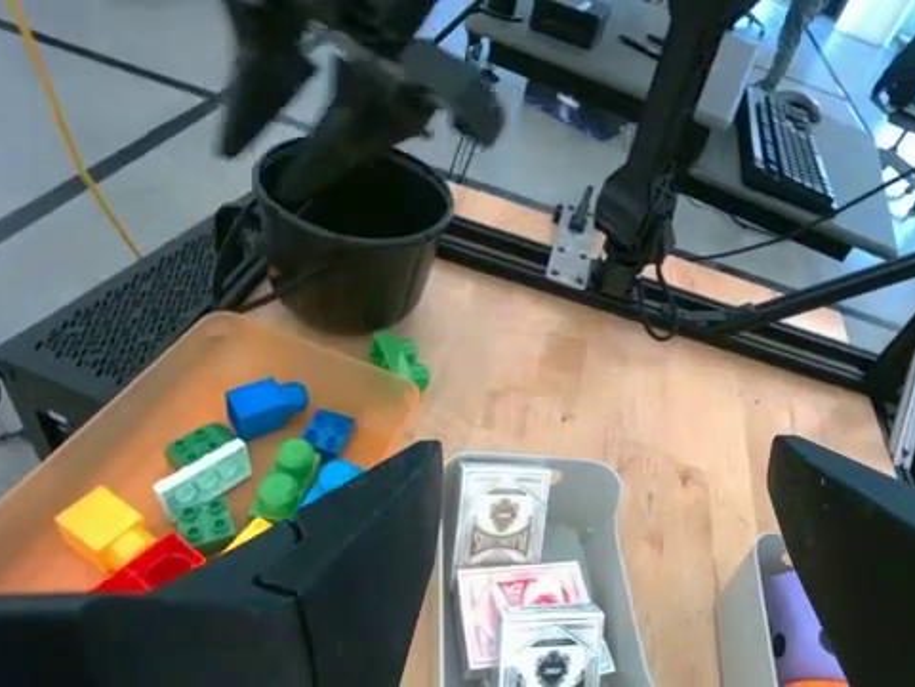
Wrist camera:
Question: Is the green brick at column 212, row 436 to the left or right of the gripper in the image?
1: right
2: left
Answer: 2: left

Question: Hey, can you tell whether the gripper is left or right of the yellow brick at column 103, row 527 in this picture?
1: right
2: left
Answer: 1: right

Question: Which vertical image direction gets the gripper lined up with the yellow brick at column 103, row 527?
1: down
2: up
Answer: 1: down

